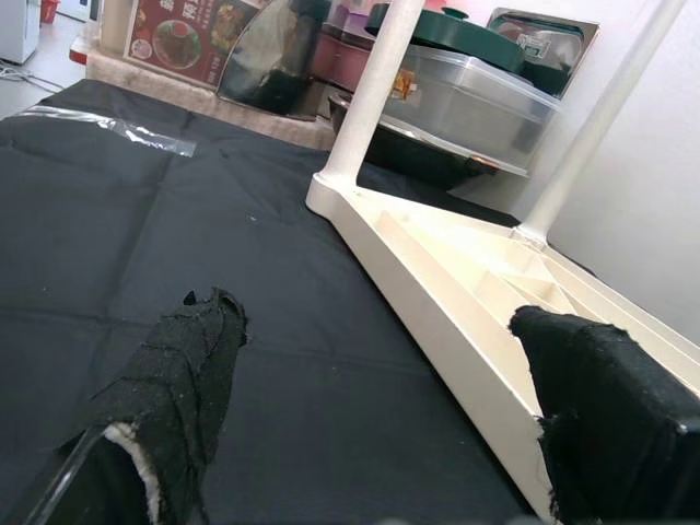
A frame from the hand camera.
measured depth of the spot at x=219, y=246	33.0 centimetres
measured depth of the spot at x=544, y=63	83.0 centimetres
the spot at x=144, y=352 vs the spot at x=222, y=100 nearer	The spot at x=144, y=352
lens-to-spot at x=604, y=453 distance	7.0 centimetres
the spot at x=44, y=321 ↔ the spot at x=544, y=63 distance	89.3 centimetres
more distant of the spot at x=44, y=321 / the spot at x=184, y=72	The spot at x=184, y=72
